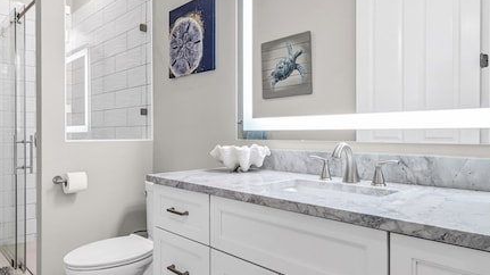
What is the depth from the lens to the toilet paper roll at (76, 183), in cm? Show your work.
Edge pixels: (62, 184), (88, 184)
Physical size across the line of sight ≈ 14.9 cm
Size in pixels = 88 - 62 = 26 px
Focal length ≈ 380 px
Depth = focal length * physical size / size in pixels = 380 * 14.9 / 26 = 217.8 cm
